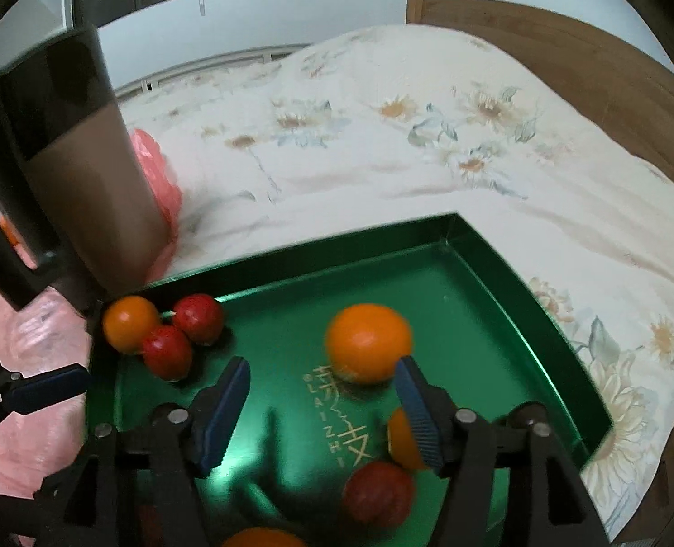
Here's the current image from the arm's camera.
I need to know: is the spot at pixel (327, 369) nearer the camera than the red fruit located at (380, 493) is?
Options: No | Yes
No
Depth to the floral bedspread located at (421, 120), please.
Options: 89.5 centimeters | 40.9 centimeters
40.9 centimeters
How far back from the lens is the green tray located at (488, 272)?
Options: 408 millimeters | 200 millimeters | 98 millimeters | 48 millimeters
200 millimeters
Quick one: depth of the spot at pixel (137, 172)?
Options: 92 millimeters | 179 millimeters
179 millimeters
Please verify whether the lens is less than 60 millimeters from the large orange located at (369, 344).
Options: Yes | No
No
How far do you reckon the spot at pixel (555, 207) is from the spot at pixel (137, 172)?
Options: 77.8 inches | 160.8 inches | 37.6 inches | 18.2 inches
18.2 inches
